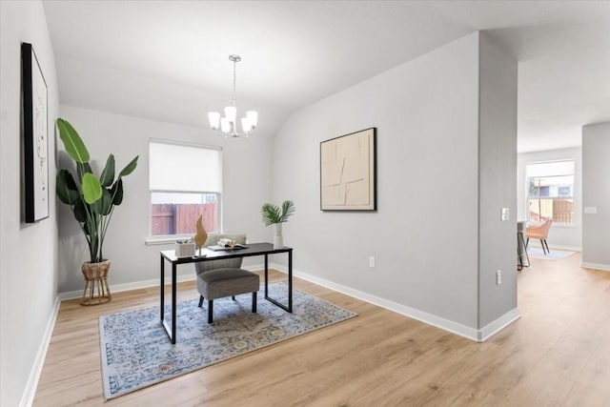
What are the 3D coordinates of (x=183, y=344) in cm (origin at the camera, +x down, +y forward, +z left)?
(118, 250, 102)

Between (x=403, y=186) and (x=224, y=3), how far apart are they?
7.72 ft

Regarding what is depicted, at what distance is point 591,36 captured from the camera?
2.62 m

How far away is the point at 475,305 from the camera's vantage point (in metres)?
2.62

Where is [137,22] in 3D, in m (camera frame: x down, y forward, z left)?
(-1.51, 2.50, 1.40)

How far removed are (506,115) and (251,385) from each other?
3.23 meters

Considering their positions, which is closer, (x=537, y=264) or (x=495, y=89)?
(x=495, y=89)

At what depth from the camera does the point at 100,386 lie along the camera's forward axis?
6.36 ft

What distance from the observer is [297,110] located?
4844 mm

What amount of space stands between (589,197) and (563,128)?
4.49ft

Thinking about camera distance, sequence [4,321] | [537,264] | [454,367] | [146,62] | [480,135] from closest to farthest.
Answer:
[4,321], [454,367], [480,135], [146,62], [537,264]

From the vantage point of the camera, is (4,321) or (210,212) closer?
(4,321)

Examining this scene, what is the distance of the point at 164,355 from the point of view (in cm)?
233

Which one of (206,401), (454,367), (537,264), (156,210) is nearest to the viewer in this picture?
(206,401)

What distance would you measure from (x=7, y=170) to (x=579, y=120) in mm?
7346

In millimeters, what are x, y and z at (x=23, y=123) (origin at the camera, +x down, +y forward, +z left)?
(-454, 1693, 1596)

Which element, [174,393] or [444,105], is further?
[444,105]

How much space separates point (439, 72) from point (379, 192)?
1353mm

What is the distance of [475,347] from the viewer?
2469 mm

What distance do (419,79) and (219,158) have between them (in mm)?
3285

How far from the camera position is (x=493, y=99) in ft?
8.98

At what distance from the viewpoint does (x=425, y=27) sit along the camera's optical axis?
2564mm

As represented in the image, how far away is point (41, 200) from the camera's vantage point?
2.10m
